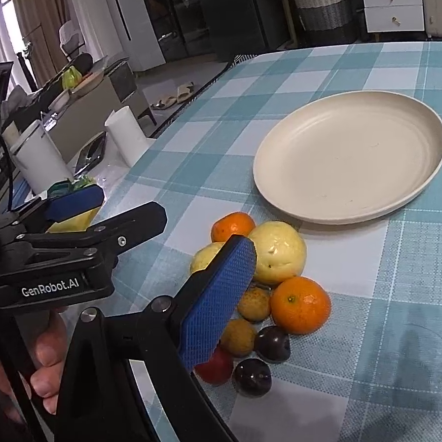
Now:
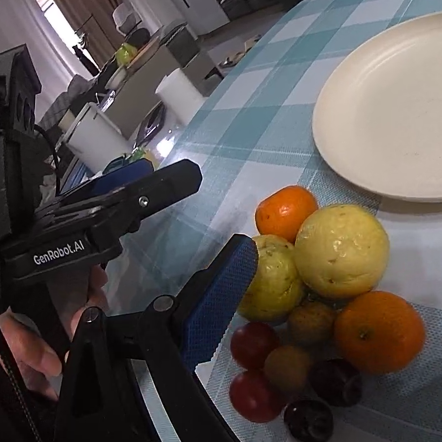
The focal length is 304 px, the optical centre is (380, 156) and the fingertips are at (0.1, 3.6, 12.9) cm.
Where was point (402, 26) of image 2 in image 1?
[324, 100]
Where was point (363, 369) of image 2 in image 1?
[291, 332]
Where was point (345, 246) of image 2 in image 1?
[279, 244]
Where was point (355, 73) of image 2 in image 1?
[285, 134]
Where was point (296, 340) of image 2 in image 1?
[243, 314]
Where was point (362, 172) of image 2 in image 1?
[289, 204]
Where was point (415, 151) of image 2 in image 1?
[325, 192]
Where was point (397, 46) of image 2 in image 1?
[319, 116]
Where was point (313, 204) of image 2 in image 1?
[252, 224]
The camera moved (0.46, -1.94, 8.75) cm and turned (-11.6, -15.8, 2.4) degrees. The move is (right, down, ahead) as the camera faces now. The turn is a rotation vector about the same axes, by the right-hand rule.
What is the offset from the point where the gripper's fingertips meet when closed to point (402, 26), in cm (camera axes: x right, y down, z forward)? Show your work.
Match in image 1: (324, 100)
Lens distortion: too large to triangulate
Depth by eye ≈ 27.3 cm
Right of the camera ≈ 2.1 cm
Down from the camera ≈ -12.5 cm
Offset = (right, down, depth) - fingertips = (2.1, -12.5, 27.3) - (0.1, 3.6, 12.9) = (2.0, -16.1, 14.4) cm
Between the fingers? no
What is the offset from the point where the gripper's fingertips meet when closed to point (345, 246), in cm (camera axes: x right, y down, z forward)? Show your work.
Match in image 1: (279, 244)
Lens distortion: too large to triangulate
Depth by eye ≈ 13.7 cm
Right of the camera = (x - centre x) * depth / focal length = (345 - 380) * 13.7 / 304 = -1.6 cm
Down from the camera = (y - centre y) * depth / focal length = (246 - 156) * 13.7 / 304 = 4.1 cm
Offset = (right, down, depth) - fingertips = (-1.6, 4.1, 13.7) - (0.1, 3.6, 12.9) = (-1.7, 0.5, 0.8) cm
Between the fingers? maybe
